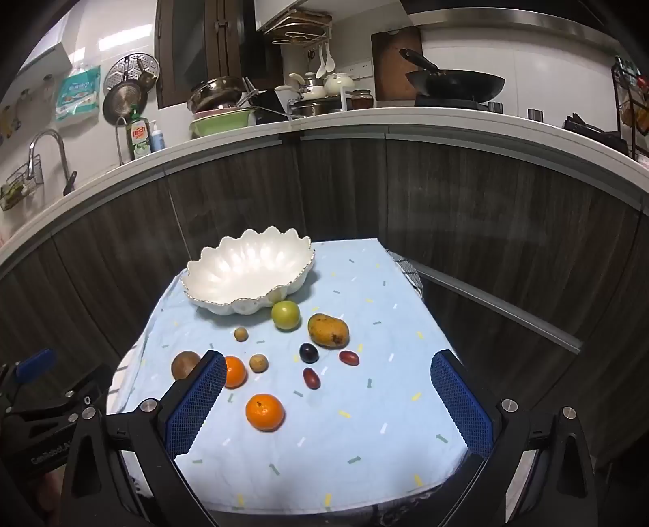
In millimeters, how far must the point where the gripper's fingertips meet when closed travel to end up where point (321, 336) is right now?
230

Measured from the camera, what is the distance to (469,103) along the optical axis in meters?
0.455

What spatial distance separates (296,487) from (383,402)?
0.148 meters

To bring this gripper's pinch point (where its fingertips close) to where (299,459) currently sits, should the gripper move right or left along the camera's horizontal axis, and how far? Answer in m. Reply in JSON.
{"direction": "left", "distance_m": 0.033}

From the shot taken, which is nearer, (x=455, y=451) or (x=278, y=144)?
(x=455, y=451)

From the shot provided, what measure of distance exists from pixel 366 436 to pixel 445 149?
0.516 metres

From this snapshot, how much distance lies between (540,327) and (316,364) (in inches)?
19.36

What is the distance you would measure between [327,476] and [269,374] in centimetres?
17.1

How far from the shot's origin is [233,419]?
0.270 metres

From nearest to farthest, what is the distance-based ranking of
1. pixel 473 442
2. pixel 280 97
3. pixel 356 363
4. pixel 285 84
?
pixel 473 442 → pixel 356 363 → pixel 280 97 → pixel 285 84

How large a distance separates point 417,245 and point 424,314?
25.1 cm

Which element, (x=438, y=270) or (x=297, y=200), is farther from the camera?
(x=297, y=200)

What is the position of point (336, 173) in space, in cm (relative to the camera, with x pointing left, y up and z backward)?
(-2.6, 31.1, -68.6)

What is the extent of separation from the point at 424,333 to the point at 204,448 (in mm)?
353

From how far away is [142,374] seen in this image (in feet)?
1.054

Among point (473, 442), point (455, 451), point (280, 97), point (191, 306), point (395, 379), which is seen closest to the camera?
point (473, 442)

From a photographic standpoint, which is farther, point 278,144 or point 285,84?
point 285,84

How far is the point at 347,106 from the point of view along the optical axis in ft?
3.098

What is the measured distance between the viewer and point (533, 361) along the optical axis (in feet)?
1.420

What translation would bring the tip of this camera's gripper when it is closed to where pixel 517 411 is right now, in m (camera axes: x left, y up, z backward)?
(-0.063, -0.008, 0.072)

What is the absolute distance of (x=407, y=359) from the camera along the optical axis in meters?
0.327

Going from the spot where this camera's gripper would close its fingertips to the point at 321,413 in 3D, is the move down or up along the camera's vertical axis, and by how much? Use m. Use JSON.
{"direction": "down", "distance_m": 0.128}

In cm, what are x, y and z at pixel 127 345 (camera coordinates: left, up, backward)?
(66.1, -21.8, -60.6)

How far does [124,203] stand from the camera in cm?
48.1

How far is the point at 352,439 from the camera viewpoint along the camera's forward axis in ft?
0.791

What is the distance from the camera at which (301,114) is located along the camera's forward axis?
1.124m

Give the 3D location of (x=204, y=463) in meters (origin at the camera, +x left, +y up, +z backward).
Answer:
(0.149, -0.222, -0.213)
